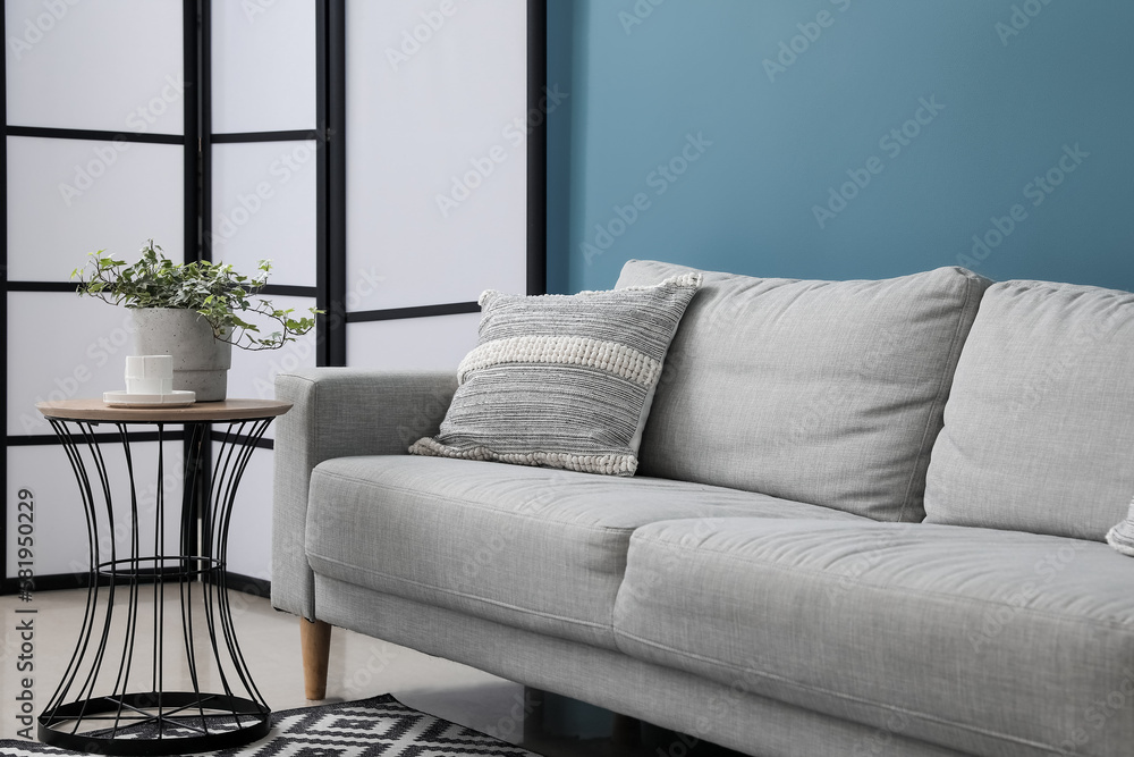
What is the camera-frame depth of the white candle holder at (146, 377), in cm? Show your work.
Opposite edges: (124, 374), (173, 374)
Actual size across the line of sight: about 9.0 cm
Size in the image = 173 - 124 = 49 px
Focal length: about 1360 px
Depth = focal length * actual size / size in the image = 1360 * 9.0 / 49 = 249.8 cm
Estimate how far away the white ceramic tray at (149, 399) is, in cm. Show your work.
Opposite edges: (102, 400), (195, 399)
Actual size across the line of sight: about 16.9 cm
Size in the image = sqrt((195 - 102)^2 + (400 - 399)^2) = 93 px
Depth = focal length * actual size / size in the image = 1360 * 16.9 / 93 = 247.1 cm
